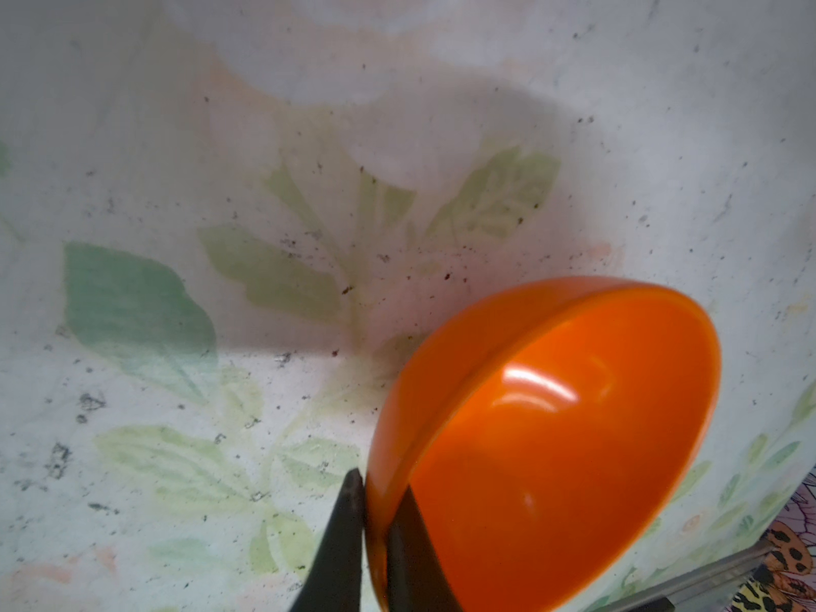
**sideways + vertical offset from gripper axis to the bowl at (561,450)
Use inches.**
2.9 to the right, 0.9 down

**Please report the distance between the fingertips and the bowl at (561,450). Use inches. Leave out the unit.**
3.3

